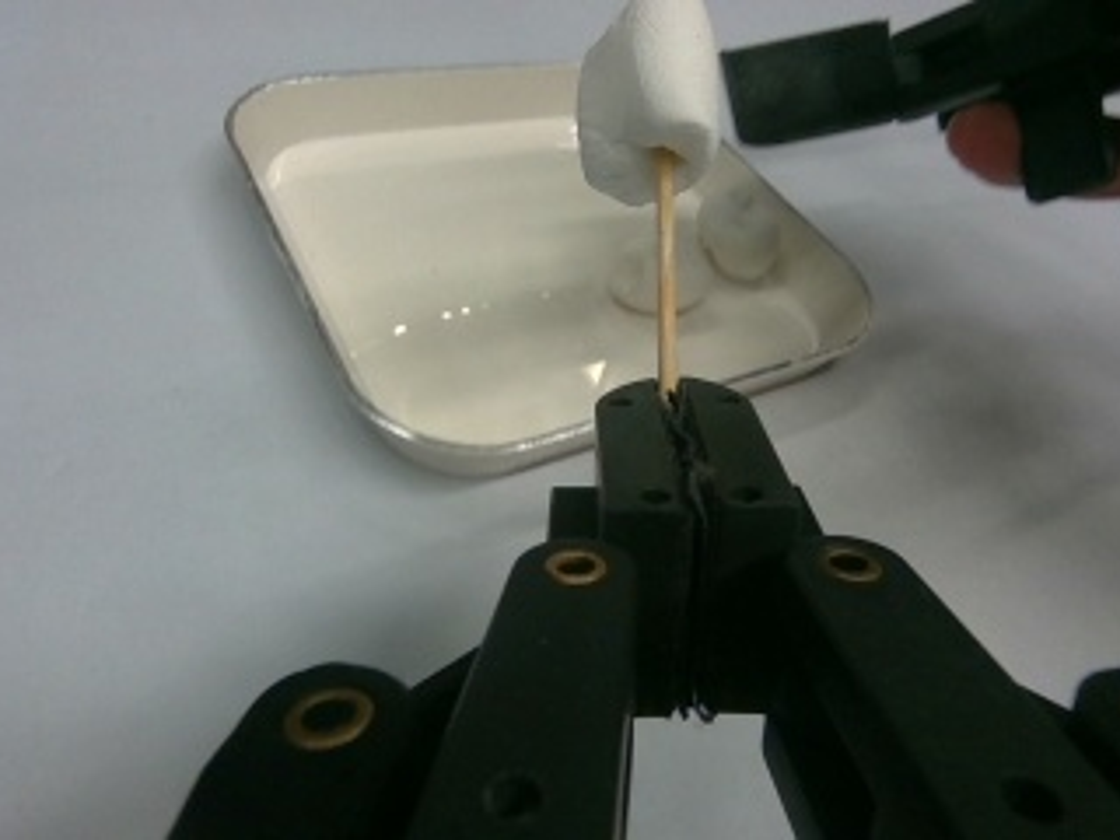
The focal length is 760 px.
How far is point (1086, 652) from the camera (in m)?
0.178
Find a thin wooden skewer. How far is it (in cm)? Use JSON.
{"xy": [663, 155], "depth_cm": 14.3}
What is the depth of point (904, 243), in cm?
27.8
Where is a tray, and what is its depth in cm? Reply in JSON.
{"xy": [453, 243], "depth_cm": 22.0}
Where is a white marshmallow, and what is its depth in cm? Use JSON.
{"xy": [649, 71], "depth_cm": 12.7}
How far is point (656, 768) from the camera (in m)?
0.140
